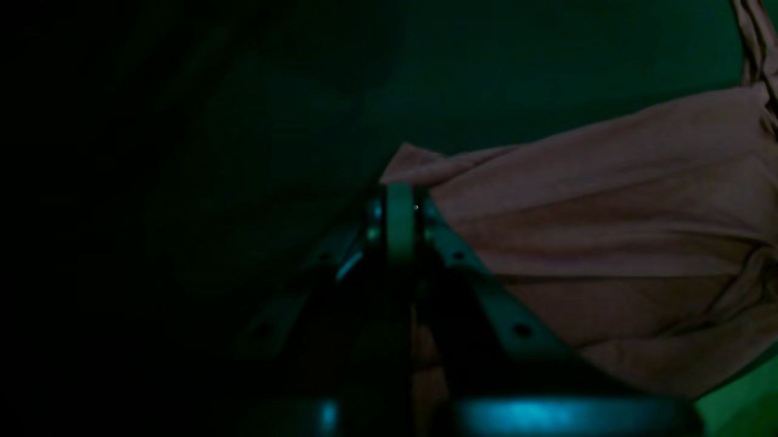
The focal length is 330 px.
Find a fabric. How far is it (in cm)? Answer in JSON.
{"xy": [614, 216], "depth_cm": 30.9}
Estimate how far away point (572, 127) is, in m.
0.295
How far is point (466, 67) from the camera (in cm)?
27.2
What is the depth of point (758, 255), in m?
0.343
